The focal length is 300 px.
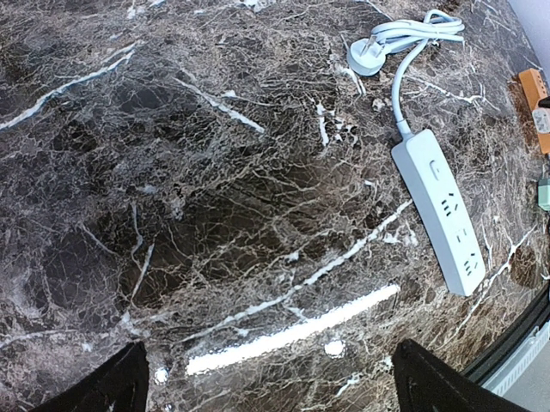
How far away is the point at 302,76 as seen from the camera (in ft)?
0.81

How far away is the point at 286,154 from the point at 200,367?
0.598 ft

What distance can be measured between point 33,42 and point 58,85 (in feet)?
0.22

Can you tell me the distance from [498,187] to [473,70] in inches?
6.80

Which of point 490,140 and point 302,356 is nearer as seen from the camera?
point 302,356

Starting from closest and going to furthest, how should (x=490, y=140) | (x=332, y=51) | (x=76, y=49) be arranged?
(x=76, y=49)
(x=332, y=51)
(x=490, y=140)

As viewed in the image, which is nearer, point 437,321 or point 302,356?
point 302,356

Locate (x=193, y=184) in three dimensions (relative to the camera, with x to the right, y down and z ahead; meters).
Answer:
(-0.055, -0.017, 0.213)

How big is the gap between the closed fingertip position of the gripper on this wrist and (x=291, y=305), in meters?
0.14

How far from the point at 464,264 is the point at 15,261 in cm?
40.1

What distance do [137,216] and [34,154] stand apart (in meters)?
0.10

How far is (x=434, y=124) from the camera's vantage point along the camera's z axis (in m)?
0.28

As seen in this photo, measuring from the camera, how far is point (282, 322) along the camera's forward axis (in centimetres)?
22.2

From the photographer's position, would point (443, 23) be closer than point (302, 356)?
No

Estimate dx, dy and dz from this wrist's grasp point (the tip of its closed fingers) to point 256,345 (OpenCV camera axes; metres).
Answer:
(-0.011, 0.055, 0.122)

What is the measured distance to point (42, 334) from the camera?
0.17m

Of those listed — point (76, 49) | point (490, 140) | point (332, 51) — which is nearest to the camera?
point (76, 49)

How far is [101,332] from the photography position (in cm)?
18.5

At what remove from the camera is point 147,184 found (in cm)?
20.4

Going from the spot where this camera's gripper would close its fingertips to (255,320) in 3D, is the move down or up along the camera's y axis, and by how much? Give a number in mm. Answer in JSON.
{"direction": "down", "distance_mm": 33}

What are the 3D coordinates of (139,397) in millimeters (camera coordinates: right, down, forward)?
(-44, 66, 80)

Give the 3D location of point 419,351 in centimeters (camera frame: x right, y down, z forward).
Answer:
(5.0, 4.7, 8.0)

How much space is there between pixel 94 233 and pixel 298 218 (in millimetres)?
157

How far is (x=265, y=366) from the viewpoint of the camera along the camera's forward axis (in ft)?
0.70

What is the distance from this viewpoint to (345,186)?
24.6 cm

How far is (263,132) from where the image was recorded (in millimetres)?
231

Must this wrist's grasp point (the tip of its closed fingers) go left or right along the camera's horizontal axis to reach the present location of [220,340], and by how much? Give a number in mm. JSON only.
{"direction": "left", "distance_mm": 39}
